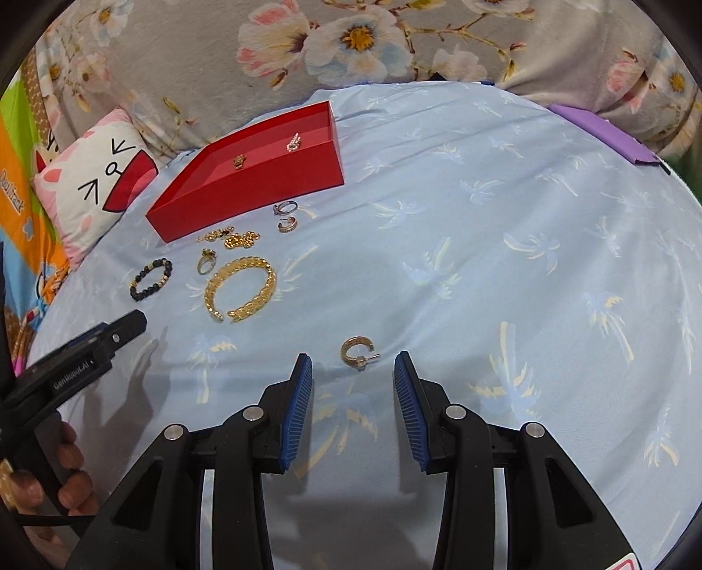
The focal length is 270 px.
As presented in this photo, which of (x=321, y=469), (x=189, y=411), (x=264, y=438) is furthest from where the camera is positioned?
(x=189, y=411)

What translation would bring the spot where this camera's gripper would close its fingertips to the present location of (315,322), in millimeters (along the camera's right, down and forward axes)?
(-24, -20, 31)

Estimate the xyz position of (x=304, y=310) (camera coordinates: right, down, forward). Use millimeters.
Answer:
(-30, 10, 169)

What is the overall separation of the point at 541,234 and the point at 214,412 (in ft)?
0.82

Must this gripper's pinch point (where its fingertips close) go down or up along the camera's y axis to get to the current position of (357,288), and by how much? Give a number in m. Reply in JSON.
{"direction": "up", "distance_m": 0.041}

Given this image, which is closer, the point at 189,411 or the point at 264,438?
the point at 264,438

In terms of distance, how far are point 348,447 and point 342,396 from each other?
1.05 inches

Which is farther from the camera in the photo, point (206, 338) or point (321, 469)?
point (206, 338)

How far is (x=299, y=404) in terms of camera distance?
9.5cm

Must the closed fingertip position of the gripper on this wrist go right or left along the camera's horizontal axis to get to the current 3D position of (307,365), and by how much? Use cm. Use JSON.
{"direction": "left", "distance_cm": 2.1}

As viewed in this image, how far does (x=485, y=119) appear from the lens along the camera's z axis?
326 millimetres

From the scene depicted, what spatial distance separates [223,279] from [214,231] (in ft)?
0.30

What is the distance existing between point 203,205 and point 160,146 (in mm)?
587

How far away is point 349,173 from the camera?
27.3 centimetres

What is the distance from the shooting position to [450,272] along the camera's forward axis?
6.34 inches

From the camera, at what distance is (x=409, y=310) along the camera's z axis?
151 millimetres

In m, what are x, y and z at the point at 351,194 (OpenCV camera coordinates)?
(-0.001, -0.095, 0.244)

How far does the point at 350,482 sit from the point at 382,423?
3.2 cm

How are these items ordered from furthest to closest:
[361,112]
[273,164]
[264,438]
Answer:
1. [361,112]
2. [273,164]
3. [264,438]

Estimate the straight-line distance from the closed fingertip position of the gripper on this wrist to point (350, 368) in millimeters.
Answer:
9

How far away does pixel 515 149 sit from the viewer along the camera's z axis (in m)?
0.26

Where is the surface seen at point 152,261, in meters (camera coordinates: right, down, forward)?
(-0.249, -0.042, 0.267)

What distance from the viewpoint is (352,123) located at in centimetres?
38.0

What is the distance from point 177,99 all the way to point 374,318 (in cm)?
72.2

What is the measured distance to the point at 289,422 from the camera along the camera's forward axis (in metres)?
0.08

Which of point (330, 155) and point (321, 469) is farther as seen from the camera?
point (330, 155)

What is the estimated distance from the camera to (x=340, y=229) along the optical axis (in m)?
0.21
